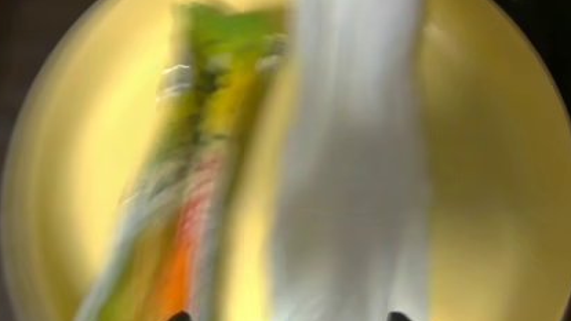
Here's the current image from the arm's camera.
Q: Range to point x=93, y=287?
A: That's 152 millimeters.
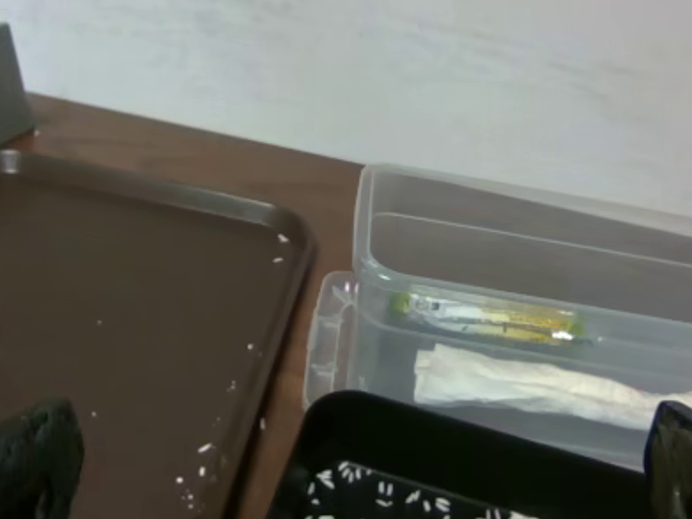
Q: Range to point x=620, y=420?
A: That's 309 millimeters.
